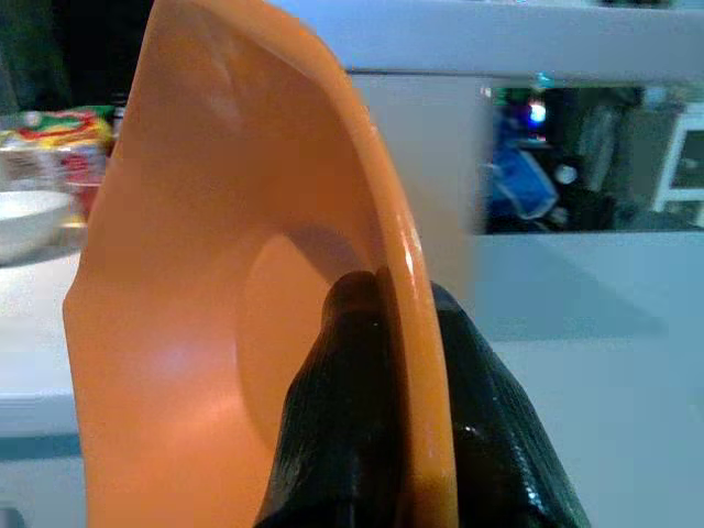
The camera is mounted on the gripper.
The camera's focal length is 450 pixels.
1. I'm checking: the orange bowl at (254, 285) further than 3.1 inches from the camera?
Yep
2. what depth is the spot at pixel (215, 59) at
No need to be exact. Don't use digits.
Four inches
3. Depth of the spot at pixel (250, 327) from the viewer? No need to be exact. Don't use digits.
Six inches
